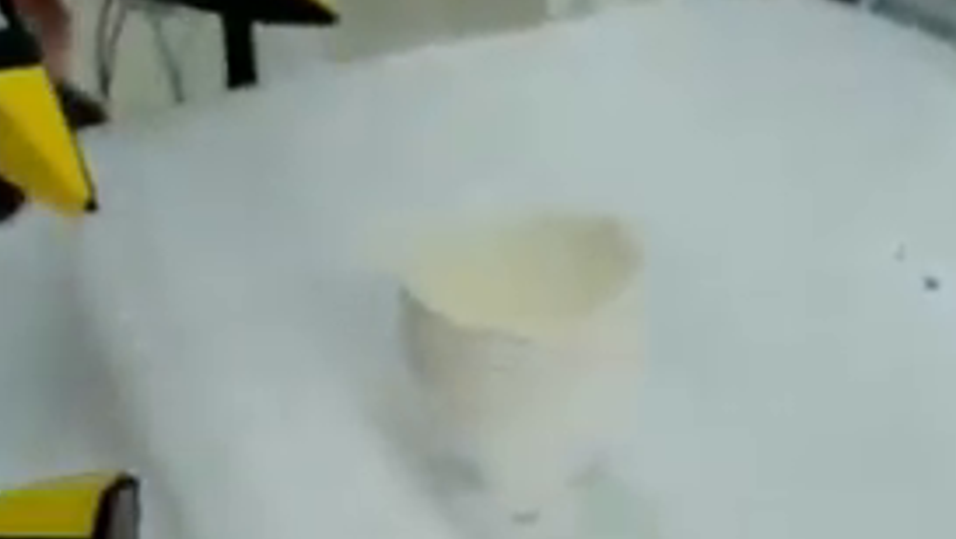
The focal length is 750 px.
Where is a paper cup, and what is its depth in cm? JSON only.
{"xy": [569, 330], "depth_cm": 20.7}
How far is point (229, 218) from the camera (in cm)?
42.9
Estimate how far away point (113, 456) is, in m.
0.256
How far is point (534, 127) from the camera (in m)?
0.578
